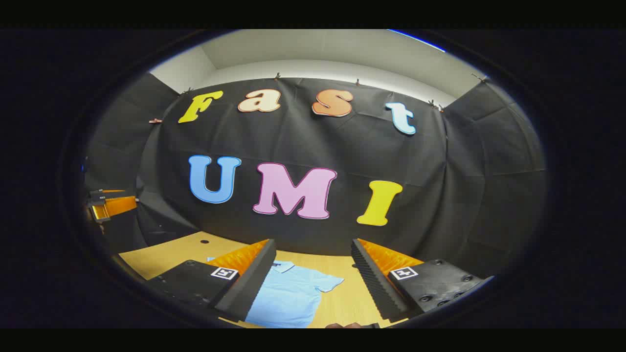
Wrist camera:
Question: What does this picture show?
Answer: A fisheye view of two gripper fingers over a light blue shirt on a wooden table, with colourful letters spelling "Fast UMI" on a black curtain behind.

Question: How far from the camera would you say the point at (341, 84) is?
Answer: 54.5 centimeters

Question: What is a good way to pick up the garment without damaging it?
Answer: Pinch the fabric gently

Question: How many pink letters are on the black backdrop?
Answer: One

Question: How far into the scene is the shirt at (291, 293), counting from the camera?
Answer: 42.9 centimeters

